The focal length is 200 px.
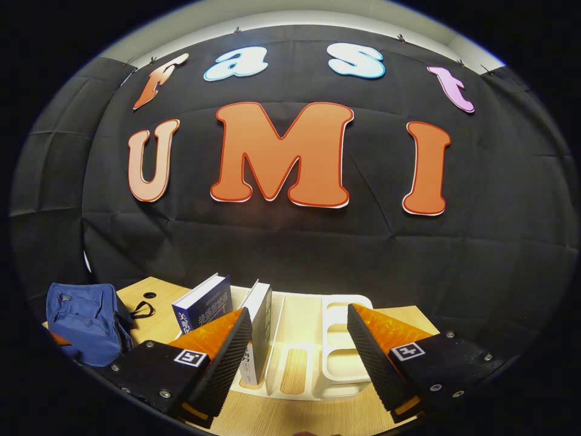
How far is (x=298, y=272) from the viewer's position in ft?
1.61

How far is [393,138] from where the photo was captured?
370 millimetres

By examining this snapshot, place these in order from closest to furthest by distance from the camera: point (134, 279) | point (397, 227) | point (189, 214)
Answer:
point (397, 227) → point (189, 214) → point (134, 279)

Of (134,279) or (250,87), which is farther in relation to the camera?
(134,279)

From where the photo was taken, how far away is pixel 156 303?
474 millimetres

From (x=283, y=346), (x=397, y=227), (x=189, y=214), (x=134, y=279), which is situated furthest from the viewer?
(x=134, y=279)

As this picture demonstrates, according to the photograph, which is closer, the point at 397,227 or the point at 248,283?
the point at 397,227

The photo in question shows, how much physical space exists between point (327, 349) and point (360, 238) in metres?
0.30

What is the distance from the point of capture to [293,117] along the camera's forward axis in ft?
1.29

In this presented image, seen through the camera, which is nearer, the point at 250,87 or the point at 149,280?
the point at 250,87

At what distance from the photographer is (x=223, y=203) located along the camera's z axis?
0.47 metres

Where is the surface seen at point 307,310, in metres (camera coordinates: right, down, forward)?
(0.033, 0.213, 0.349)

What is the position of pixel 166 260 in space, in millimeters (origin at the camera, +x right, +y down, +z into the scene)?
(-450, 170, 581)

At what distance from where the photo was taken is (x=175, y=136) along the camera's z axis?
44.5cm

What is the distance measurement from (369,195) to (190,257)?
1.828 ft

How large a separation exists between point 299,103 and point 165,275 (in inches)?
31.38

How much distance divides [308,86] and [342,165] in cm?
25.7

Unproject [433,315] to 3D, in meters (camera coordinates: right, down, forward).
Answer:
(0.510, 0.390, 0.461)

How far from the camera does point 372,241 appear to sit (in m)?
0.43

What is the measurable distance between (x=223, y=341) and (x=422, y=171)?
50.5 centimetres

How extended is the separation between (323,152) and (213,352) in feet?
1.38

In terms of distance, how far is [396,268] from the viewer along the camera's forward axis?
0.44 m

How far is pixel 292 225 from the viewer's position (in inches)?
17.94
